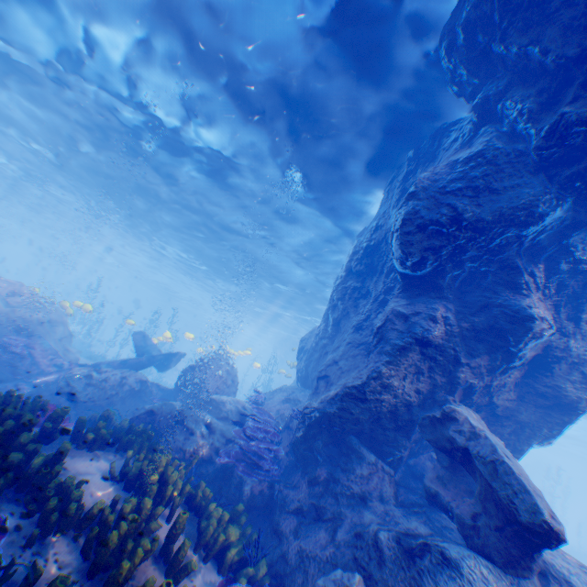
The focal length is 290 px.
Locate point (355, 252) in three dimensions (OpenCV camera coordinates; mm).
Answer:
(2572, -1696, 12195)

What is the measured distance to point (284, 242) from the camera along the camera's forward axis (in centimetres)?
1884

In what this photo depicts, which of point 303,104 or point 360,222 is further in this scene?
point 360,222

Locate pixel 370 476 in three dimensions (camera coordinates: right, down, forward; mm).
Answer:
(1738, 4152, 6660)

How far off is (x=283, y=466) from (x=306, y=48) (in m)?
11.9

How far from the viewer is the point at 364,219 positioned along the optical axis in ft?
45.2

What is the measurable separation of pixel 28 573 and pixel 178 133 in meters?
14.4

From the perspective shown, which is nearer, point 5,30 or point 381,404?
point 381,404

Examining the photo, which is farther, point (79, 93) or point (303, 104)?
point (79, 93)

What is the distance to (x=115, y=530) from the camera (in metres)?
3.95

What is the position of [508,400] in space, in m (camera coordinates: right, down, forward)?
(5.81, 2.89, 7.93)

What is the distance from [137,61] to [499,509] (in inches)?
617

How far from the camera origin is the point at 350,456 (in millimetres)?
7285

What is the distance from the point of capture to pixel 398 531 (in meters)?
5.26

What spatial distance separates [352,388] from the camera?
23.2 ft

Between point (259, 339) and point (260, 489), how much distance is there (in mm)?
60301

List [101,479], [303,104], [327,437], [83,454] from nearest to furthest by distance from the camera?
[101,479], [83,454], [327,437], [303,104]

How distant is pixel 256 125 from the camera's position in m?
11.0

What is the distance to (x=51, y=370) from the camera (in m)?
12.6

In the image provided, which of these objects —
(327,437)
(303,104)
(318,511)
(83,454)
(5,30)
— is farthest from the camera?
(5,30)

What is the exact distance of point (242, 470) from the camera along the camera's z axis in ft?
25.3

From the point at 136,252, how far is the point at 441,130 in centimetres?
3574

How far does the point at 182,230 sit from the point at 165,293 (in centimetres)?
3565
